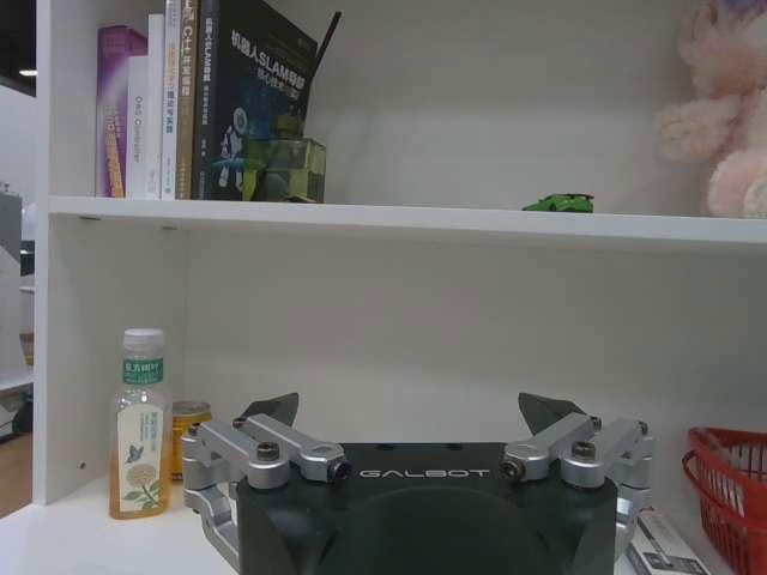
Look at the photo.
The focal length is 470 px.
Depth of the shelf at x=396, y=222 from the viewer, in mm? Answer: 417
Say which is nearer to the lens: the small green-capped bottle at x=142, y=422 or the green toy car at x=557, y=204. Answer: green toy car
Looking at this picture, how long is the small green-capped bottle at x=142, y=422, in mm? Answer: 205
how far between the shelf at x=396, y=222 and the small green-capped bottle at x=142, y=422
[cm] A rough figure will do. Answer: 35
